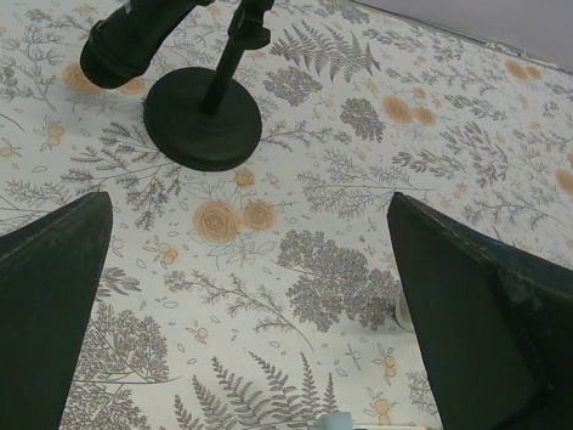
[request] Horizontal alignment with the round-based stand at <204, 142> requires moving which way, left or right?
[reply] left
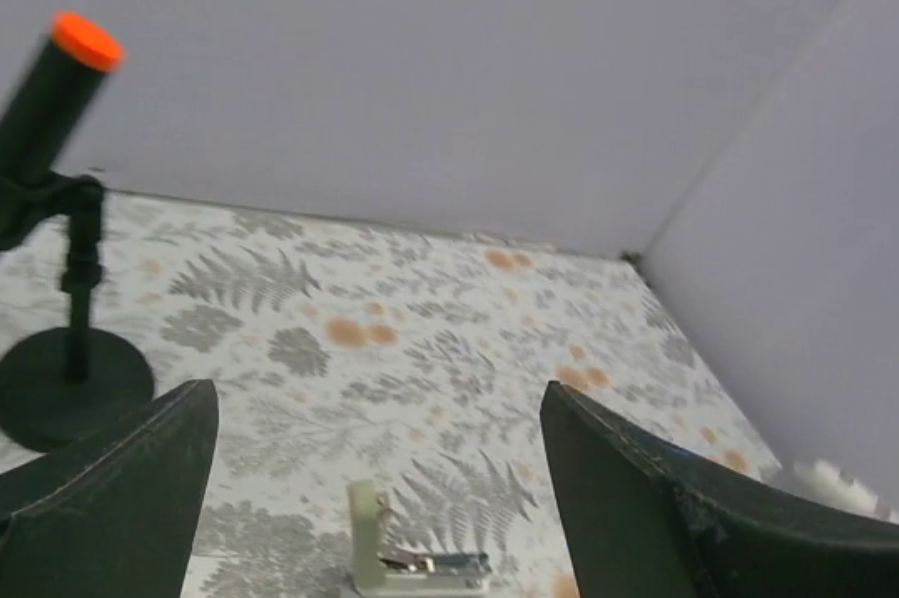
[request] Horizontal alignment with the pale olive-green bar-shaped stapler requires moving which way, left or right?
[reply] right
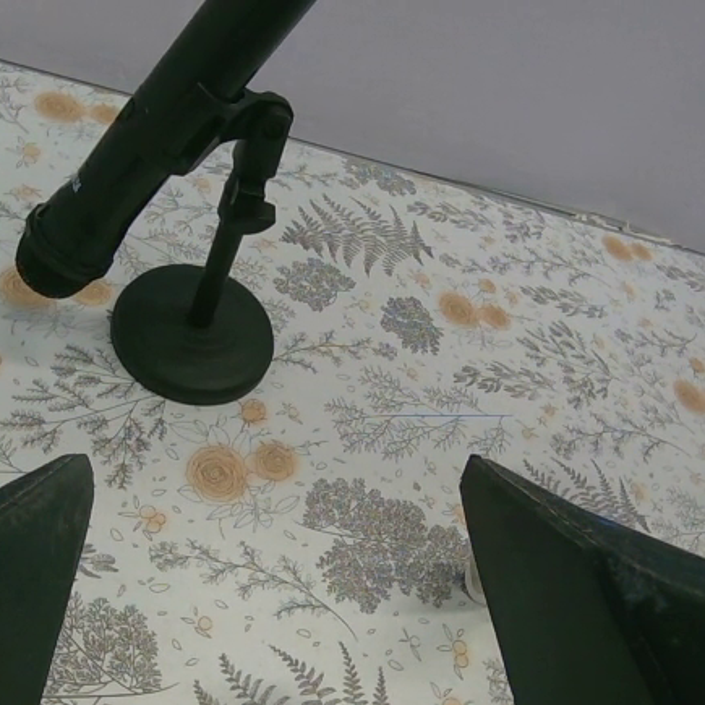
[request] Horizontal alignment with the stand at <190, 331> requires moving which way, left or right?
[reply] left
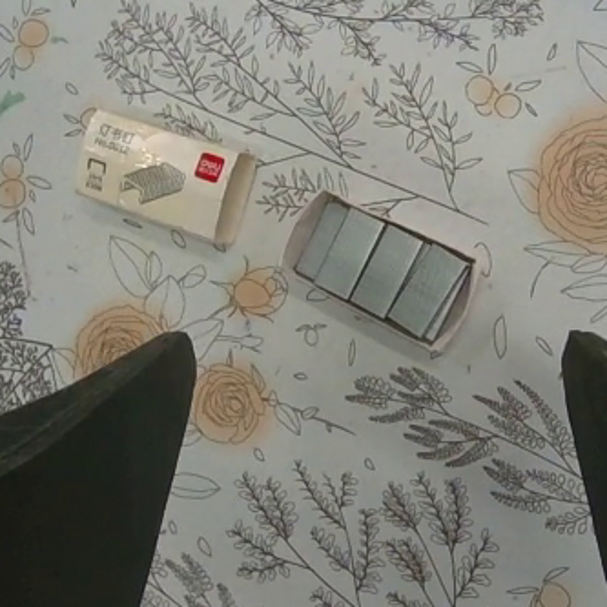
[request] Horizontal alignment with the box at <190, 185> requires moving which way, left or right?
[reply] left
